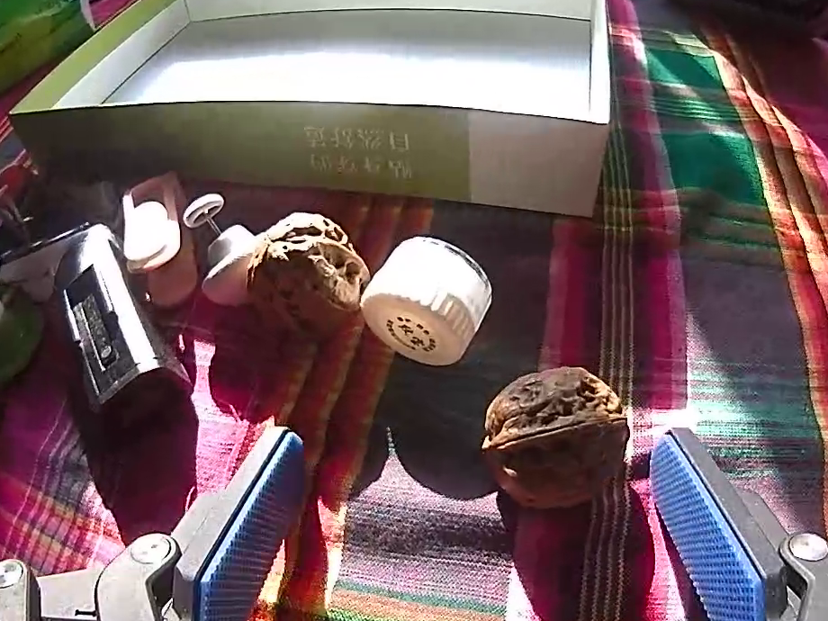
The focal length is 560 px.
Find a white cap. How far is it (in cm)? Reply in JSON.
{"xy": [424, 302], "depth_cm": 11.9}
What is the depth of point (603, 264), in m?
0.157
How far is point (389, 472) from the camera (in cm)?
12.0
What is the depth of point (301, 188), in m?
0.180
